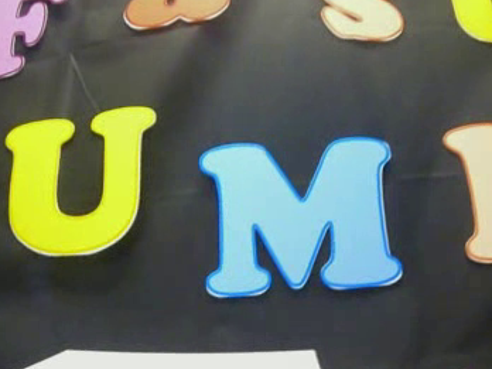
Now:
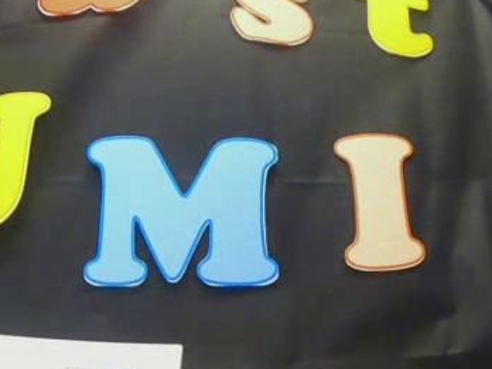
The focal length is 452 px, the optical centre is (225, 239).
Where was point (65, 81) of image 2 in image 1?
[167, 93]
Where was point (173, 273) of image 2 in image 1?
[297, 279]
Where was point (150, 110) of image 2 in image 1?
[257, 117]
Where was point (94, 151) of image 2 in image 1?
[206, 162]
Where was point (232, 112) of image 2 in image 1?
[339, 112]
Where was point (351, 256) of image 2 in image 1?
[472, 249]
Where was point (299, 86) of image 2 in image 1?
[400, 82]
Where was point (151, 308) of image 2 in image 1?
[279, 316]
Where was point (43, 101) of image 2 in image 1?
[148, 115]
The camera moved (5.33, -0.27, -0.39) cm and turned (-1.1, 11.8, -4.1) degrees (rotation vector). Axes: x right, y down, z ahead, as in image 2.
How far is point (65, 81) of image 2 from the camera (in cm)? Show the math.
In image 1: (167, 93)
Lens distortion: too large to triangulate
Depth by eye ≈ 78.9 cm
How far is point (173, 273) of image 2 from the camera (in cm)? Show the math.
In image 1: (297, 279)
Lens distortion: too large to triangulate
Depth by eye ≈ 76.0 cm
